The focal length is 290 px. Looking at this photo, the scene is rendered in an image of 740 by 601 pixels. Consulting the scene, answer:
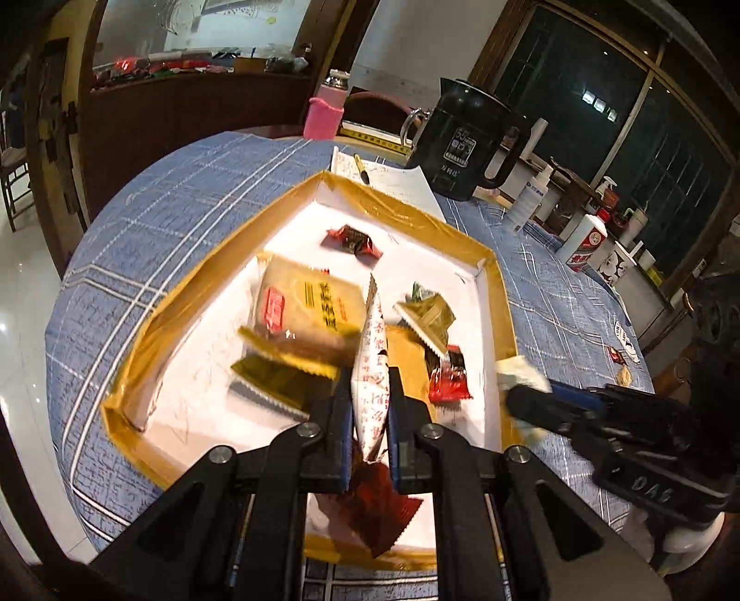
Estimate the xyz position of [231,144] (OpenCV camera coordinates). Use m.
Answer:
(-0.233, -0.275, 0.392)

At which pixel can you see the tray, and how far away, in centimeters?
(416, 222), 31.2 centimeters

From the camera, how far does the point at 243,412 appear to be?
0.139 m

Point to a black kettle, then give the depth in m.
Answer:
[467,139], 0.428 m

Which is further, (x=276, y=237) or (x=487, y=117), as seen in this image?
(x=487, y=117)

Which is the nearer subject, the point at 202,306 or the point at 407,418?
the point at 407,418

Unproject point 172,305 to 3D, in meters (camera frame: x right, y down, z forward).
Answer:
(-0.105, 0.000, 0.127)

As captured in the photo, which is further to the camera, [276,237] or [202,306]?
[276,237]

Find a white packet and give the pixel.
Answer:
[370, 370]

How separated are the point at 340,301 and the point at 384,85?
6.192 feet

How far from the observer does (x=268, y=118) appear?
118.0cm

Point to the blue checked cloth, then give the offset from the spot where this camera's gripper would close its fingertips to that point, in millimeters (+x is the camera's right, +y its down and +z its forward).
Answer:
(185,194), offset (-199, -155, 118)

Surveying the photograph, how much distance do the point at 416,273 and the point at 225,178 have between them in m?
0.258

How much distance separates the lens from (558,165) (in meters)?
1.126

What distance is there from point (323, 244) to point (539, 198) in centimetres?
44.0

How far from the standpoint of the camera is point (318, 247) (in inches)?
10.19

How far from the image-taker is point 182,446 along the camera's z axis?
11.2 cm

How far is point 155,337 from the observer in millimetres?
117

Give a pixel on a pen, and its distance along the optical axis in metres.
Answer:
(361, 169), 0.430 metres

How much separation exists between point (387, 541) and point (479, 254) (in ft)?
0.984

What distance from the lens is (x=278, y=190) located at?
1.020ft

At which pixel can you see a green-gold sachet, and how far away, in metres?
[428,317], 0.209 metres

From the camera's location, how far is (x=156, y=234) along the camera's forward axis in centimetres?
19.9
